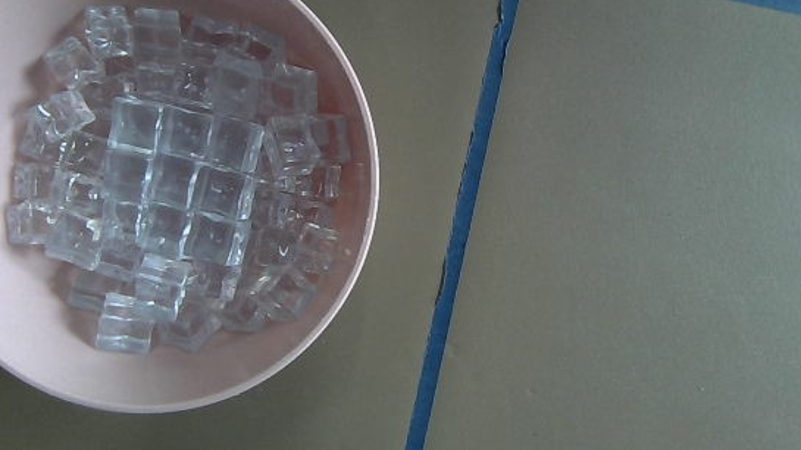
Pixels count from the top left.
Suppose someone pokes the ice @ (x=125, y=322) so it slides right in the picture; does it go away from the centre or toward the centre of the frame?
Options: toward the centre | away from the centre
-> toward the centre
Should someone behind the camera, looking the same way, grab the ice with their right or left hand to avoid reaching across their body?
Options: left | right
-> left
